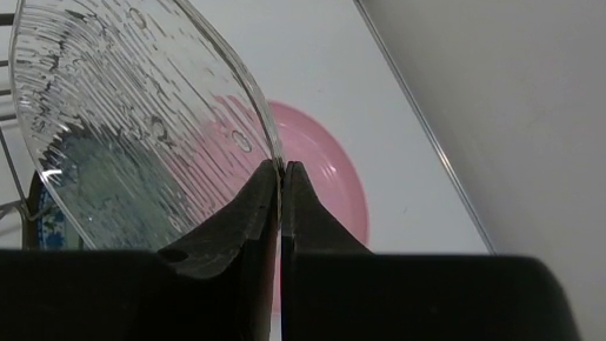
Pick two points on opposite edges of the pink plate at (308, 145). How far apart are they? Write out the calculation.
True size ≈ 15.4 cm
Opposite edges: (270, 101), (367, 217)
Apparent size = √((367 - 270)² + (217 - 101)²) = 151 px
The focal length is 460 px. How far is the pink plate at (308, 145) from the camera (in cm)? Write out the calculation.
Distance = focal length · true size / apparent size = 460 · 15.4 / 151 = 46.9 cm
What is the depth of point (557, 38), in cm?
56.7
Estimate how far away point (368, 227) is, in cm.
46.2
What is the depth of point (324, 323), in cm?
3.1
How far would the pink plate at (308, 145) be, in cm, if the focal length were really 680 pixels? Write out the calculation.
Distance = focal length · true size / apparent size = 680 · 15.4 / 151 = 69.4 cm
